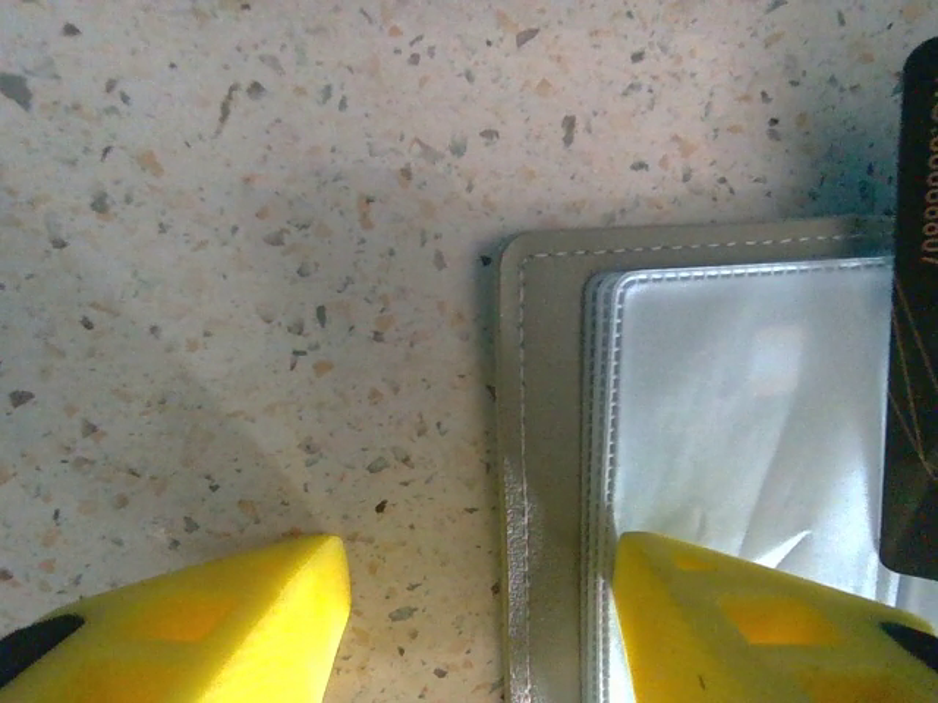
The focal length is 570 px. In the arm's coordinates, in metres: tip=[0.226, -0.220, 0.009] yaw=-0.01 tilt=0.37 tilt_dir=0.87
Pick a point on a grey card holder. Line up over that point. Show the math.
Grey card holder: pixel (572, 289)
Spot straight below the gripper: (472, 550)
Error right in the picture ≈ 0.015 m
Error up in the picture ≈ 0.044 m
Picture right, in the arm's axes = (cos(yaw), sin(yaw)) = (cos(-0.01), sin(-0.01)) = (1.000, -0.010)
Picture up, in the arm's axes = (-sin(yaw), cos(yaw)) = (0.010, 1.000)
Move = error right * picture right + error up * picture up = 0.015 * (1.000, -0.010) + 0.044 * (0.010, 1.000) = (0.015, 0.044) m
Goal = tip + move = (0.226, -0.220) + (0.015, 0.044) = (0.241, -0.176) m
Length of the move = sqrt(0.015^2 + 0.044^2) = 0.046 m
Lined up already (within 0.02 m)? 0.046 >= 0.02, so no
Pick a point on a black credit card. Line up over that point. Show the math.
Black credit card: pixel (910, 484)
Spot straight below the gripper: (472, 550)
Error right in the picture ≈ 0.070 m
Error up in the picture ≈ 0.013 m
Picture right, in the arm's axes = (cos(yaw), sin(yaw)) = (cos(-0.01), sin(-0.01)) = (1.000, -0.010)
Picture up, in the arm's axes = (-sin(yaw), cos(yaw)) = (0.010, 1.000)
Move = error right * picture right + error up * picture up = 0.070 * (1.000, -0.010) + 0.013 * (0.010, 1.000) = (0.070, 0.012) m
Goal = tip + move = (0.226, -0.220) + (0.070, 0.012) = (0.296, -0.208) m
Length of the move = sqrt(0.070^2 + 0.012^2) = 0.071 m
Lined up already (within 0.02 m)? 0.071 >= 0.02, so no
